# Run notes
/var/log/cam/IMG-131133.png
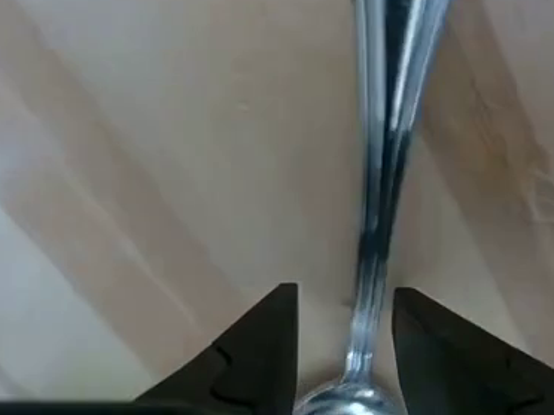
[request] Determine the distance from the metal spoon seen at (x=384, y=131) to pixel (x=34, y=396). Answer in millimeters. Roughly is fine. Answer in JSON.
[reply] {"value_mm": 124}
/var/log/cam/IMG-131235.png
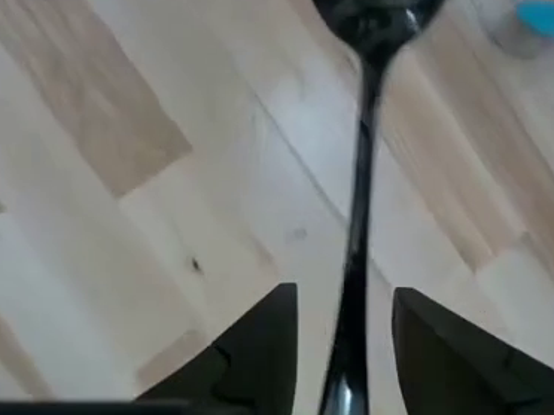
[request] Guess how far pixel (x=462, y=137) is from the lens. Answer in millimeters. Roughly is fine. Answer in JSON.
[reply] {"value_mm": 275}
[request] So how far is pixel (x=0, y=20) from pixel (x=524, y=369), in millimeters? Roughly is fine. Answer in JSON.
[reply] {"value_mm": 271}
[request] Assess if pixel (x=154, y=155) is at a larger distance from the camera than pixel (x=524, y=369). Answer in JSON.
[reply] {"value": true}
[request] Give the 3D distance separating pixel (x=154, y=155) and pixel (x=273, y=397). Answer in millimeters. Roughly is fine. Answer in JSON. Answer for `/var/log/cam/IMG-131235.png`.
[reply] {"value_mm": 197}
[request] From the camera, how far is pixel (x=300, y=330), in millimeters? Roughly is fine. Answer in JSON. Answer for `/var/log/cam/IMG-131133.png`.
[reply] {"value_mm": 119}
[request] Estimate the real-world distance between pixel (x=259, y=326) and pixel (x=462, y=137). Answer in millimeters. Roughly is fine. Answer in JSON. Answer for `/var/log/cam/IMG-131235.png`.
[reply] {"value_mm": 232}
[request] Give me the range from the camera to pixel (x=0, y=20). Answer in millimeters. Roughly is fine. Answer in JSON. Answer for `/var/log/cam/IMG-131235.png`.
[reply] {"value_mm": 244}
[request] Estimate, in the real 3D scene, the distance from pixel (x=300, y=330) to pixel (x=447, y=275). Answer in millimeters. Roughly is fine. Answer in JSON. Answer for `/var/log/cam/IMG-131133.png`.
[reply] {"value_mm": 38}
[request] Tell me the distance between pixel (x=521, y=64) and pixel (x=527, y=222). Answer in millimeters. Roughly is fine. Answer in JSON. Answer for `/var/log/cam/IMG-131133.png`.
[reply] {"value_mm": 33}
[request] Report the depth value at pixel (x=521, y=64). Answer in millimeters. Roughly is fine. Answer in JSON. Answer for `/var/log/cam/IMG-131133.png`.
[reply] {"value_mm": 87}
